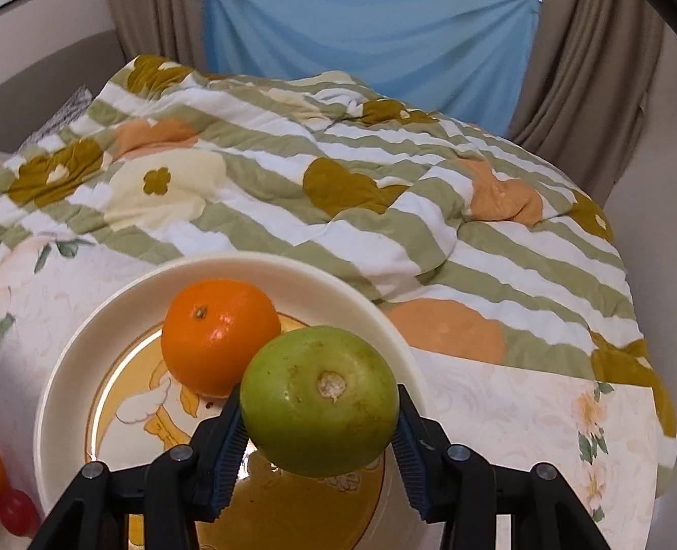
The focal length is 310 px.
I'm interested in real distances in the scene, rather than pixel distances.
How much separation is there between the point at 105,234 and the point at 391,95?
1124mm

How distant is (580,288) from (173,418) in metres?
0.653

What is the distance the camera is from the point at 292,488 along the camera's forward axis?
0.117m

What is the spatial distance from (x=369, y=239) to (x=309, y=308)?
25.4 centimetres

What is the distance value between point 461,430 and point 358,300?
0.092 m

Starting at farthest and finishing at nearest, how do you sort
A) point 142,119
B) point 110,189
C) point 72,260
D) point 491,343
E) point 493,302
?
point 142,119
point 110,189
point 493,302
point 491,343
point 72,260

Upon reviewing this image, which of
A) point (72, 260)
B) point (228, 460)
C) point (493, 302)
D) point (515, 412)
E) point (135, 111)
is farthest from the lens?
point (135, 111)

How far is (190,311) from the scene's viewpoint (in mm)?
124

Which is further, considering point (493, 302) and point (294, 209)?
point (294, 209)

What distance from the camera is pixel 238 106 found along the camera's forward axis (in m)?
0.652

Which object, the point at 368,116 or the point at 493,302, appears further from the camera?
the point at 368,116

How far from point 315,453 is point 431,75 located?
4.295ft

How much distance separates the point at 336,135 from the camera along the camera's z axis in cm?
74.7

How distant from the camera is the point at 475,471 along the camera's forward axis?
0.198ft

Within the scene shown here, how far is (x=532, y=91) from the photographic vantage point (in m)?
0.806

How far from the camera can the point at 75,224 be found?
48.8cm

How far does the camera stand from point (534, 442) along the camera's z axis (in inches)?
5.65

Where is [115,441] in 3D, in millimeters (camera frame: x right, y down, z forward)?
(-118, 85, 116)

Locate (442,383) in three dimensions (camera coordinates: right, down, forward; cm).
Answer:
(6.4, 6.4, 17.4)

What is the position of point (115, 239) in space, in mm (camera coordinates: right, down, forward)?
(-406, -79, 466)

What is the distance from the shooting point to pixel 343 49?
3.338 ft

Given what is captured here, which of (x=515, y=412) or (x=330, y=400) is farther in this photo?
(x=515, y=412)

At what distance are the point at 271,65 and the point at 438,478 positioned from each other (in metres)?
1.470
